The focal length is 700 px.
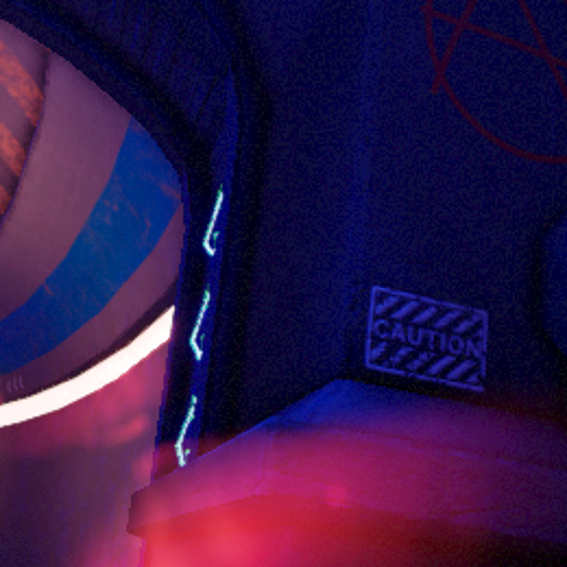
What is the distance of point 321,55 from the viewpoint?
706 centimetres

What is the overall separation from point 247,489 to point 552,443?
2.23 meters

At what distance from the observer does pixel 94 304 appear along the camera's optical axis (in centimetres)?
1668

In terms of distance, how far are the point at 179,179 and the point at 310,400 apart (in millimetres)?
6746

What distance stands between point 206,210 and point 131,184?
335 centimetres

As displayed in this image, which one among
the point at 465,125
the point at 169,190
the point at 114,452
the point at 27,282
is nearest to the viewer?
the point at 465,125

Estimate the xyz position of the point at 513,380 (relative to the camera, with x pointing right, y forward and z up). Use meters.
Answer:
(1.57, 5.30, -0.73)

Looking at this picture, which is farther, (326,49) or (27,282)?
(27,282)

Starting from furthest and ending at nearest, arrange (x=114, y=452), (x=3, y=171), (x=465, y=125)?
(x=3, y=171) > (x=114, y=452) > (x=465, y=125)

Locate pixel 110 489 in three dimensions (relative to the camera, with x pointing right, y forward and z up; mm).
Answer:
(-3732, 14318, -4444)

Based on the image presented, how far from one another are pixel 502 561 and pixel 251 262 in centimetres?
424

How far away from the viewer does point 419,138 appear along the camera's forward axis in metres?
5.77

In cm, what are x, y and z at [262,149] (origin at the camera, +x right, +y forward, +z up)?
(-30, 837, 140)

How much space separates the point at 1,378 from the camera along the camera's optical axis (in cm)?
2248

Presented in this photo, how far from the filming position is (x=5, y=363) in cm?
2207

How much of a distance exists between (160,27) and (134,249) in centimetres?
526

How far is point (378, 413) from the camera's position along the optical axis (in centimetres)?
451

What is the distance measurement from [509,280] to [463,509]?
211cm

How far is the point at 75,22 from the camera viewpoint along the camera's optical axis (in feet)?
35.0

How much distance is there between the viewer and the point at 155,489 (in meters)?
6.26

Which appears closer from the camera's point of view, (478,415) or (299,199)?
(478,415)

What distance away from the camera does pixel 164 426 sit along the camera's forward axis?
8.94m

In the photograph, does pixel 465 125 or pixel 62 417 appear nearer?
pixel 465 125
